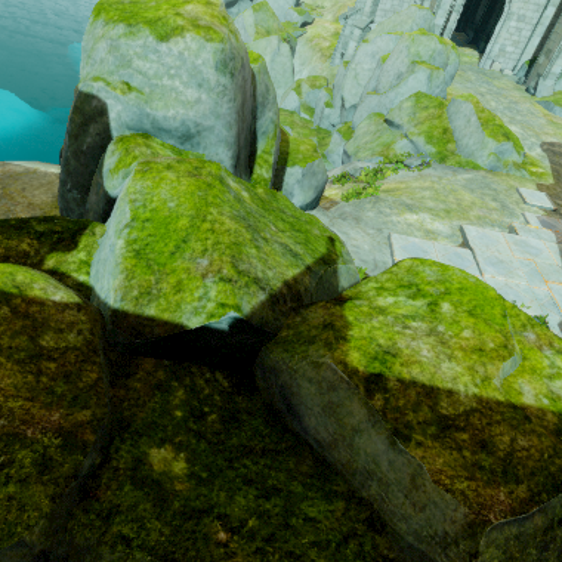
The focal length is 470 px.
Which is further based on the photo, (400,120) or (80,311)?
(400,120)

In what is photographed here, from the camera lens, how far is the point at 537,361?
397 cm

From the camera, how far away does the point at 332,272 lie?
5.18 meters

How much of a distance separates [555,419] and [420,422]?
104cm

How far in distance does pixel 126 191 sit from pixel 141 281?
99cm

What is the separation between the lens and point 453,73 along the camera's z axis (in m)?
25.0

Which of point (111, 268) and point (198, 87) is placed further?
point (198, 87)

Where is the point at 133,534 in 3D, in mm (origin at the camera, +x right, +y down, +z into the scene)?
(-886, 1508, 2791)

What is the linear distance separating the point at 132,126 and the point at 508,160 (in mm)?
16051

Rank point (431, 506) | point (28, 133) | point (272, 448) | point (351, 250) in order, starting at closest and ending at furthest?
point (431, 506) → point (272, 448) → point (351, 250) → point (28, 133)

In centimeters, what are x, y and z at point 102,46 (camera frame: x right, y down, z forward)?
(-246, -323, 627)

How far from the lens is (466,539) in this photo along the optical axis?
2940 millimetres

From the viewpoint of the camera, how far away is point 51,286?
12.0 ft

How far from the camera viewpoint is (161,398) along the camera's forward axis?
3461 mm

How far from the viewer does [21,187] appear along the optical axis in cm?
1684

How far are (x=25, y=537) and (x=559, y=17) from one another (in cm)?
3339

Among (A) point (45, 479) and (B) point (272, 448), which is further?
(B) point (272, 448)

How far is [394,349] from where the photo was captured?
3.61 m

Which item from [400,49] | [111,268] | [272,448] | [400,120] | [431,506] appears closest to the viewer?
[431,506]

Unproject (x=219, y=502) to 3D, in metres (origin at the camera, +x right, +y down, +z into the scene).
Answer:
(-0.40, 1.41, 3.04)

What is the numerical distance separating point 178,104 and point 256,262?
3.48 metres

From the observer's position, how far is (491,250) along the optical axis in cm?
1298

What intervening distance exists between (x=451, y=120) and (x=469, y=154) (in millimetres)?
2001
